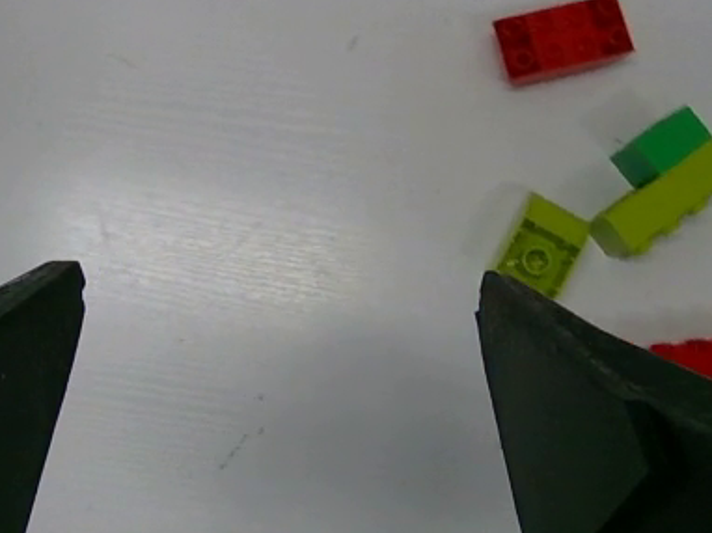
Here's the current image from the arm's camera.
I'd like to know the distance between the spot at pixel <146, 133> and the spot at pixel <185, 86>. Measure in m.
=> 0.031 meters
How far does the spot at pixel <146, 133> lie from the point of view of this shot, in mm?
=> 362 millimeters
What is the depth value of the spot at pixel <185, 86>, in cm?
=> 36.4 centimeters
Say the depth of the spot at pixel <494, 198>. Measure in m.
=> 0.366 meters
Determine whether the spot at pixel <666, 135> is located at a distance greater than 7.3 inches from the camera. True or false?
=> true
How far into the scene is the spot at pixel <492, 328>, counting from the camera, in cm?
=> 14.0 centimeters
